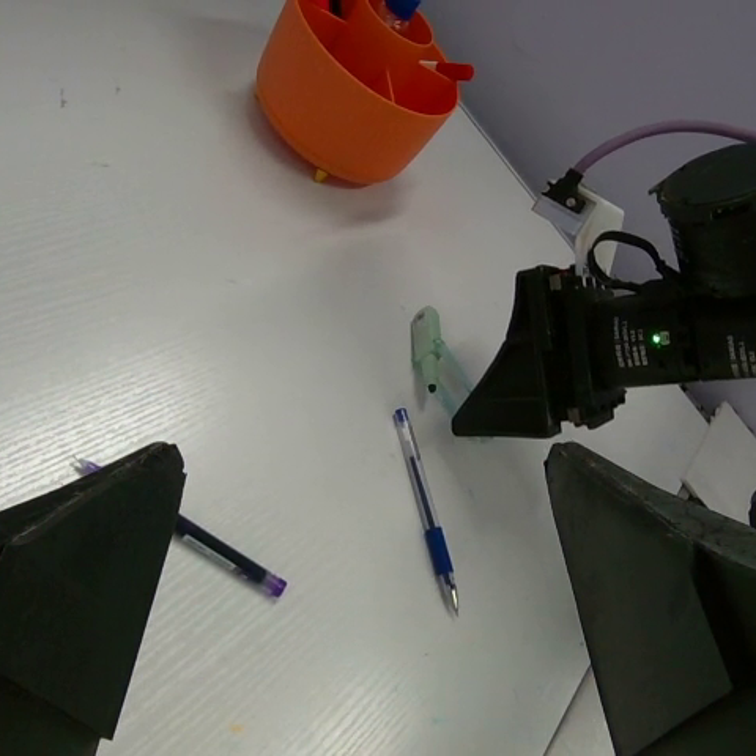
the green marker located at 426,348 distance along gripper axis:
0.225 m.
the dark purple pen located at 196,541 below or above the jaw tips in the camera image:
Below.
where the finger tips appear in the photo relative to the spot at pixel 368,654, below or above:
Above.
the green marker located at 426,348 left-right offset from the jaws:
Right: 0.035 m.
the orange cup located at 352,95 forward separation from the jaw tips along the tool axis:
0.349 m.
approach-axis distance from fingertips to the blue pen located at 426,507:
0.107 m.
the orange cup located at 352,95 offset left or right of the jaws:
Left: 0.018 m.
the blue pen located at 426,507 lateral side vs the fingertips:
Right.
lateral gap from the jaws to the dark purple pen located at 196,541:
Left: 0.089 m.
